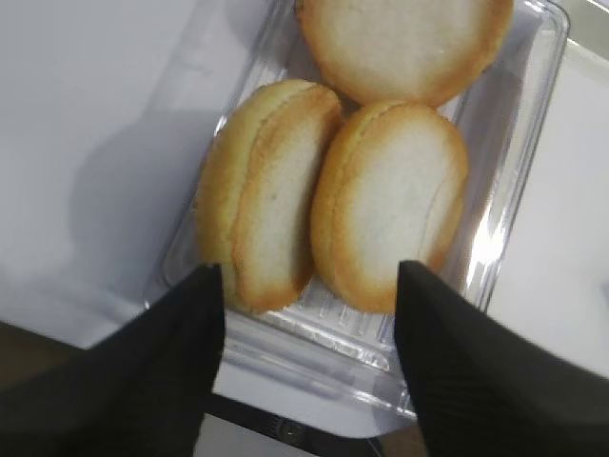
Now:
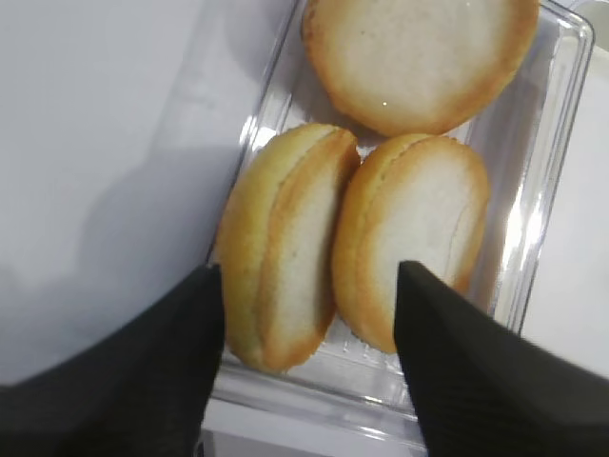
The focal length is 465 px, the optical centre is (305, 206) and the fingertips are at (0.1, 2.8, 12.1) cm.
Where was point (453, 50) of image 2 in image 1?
[436, 30]
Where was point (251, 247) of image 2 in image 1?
[231, 177]
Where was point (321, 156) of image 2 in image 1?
[304, 107]
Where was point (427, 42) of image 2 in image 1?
[412, 20]
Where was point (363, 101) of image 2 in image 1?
[350, 74]
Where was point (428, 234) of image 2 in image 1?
[406, 199]
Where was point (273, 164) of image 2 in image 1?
[257, 104]
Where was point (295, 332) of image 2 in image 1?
[270, 275]
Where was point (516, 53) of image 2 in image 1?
[494, 35]
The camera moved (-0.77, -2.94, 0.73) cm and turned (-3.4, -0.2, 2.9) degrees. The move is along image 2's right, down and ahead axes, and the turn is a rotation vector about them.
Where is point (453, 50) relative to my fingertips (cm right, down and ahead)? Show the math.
Same point in image 1: (436, 30)
Lens distortion: small
Corrected for the turn = (436, 30) rotated by (3.4, 0.2, -2.9) degrees = (431, -9)
Disparity in y = -9 - 50 = -59 px
Pixels from centre = -9 - 206 = -215 px
Depth = (focal length · move down - pixels from centre · move ahead) / disparity = (465 · (-2.94) - (-215) · 0.73) / (-59) = (-1367.1 - (-156.95)) / (-59) = -1210.15 / (-59) = 20.5 cm
Right of the camera = (x - centre x) · depth / focal length = (453 - 305) · 20.5 / 465 = 6.5 cm
Down from the camera = (y - centre y) · depth / focal length = (50 - 206) · 20.5 / 465 = -6.9 cm
Offset = (right, down, depth) - fingertips = (6.5, -6.9, 20.5) - (0.1, 2.8, 12.1) = (6.4, -9.7, 8.4) cm
Between the fingers? no
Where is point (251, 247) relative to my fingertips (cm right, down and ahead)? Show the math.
Same point in image 1: (231, 177)
Lens distortion: small
Corrected for the turn = (231, 177) rotated by (3.4, 0.2, -2.9) degrees = (230, 153)
Disparity in y = 153 - 247 = -94 px
Pixels from centre = 153 - 206 = -53 px
Depth = (focal length · move down - pixels from centre · move ahead) / disparity = (465 · (-2.94) - (-53) · 0.73) / (-94) = (-1367.1 - (-38.69)) / (-94) = -1328.41 / (-94) = 14.1 cm
Right of the camera = (x - centre x) · depth / focal length = (251 - 305) · 14.1 / 465 = -1.6 cm
Down from the camera = (y - centre y) · depth / focal length = (247 - 206) · 14.1 / 465 = 1.2 cm
Offset = (right, down, depth) - fingertips = (-1.6, 1.2, 14.1) - (0.1, 2.8, 12.1) = (-1.7, -1.6, 2.0) cm
Between the fingers? no
